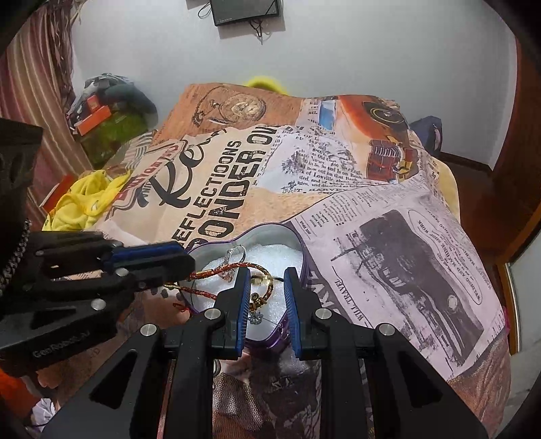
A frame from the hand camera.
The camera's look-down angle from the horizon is 44°.
